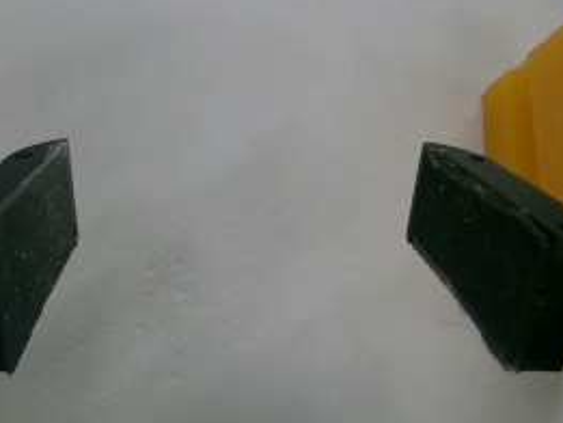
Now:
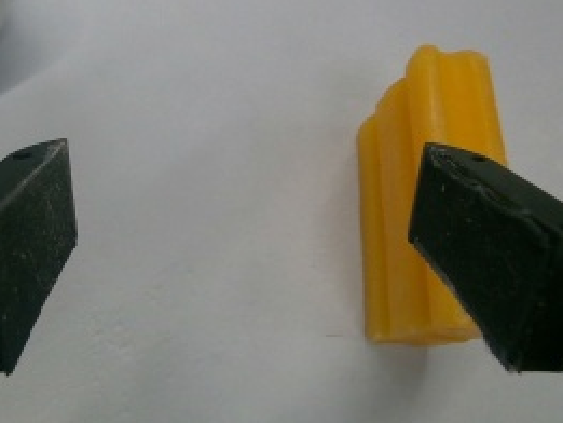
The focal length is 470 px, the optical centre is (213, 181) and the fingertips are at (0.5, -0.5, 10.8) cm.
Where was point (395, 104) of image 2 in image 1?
out of view
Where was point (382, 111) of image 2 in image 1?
[541, 58]
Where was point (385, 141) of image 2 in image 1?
[546, 93]
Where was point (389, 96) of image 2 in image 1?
[561, 37]
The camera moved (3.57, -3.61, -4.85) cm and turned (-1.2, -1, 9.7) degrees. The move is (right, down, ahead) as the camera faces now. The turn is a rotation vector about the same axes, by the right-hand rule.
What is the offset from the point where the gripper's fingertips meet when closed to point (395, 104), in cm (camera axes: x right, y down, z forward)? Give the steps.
Same point in image 1: out of view, so can't triangulate
Depth ≈ 19.8 cm
Right of the camera = (x - centre x) × depth / focal length = (395 - 213) × 19.8 / 470 = 7.7 cm
Down from the camera = (y - centre y) × depth / focal length = (104 - 181) × 19.8 / 470 = -3.2 cm
From the fingertips = (right, down, depth) - fingertips = (7.7, -3.2, 19.8) - (0.5, -0.5, 10.8) = (7.2, -2.7, 9.0) cm
Between the fingers? no
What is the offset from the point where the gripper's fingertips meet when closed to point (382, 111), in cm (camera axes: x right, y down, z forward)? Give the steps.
Same point in image 1: (541, 58)
Lens distortion: small
Without the rotation = (541, 58) rotated by (1.2, 1, -9.7) degrees = (529, -9)
Disparity in x = 529 - 382 = 147 px
Pixels from centre = 529 - 213 = 316 px
Depth = (focal length × move right - pixels from centre × move ahead) / disparity = (470 × 3.57 - 316 × (-4.85)) / 147 = (1677.9 - (-1532.6)) / 147 = 3210.5 / 147 = 21.8 cm
Right of the camera = (x - centre x) × depth / focal length = (382 - 213) × 21.8 / 470 = 7.8 cm
Down from the camera = (y - centre y) × depth / focal length = (111 - 181) × 21.8 / 470 = -3.2 cm
From the fingertips = (right, down, depth) - fingertips = (7.8, -3.2, 21.8) - (0.5, -0.5, 10.8) = (7.3, -2.7, 11.0) cm
Between the fingers? no
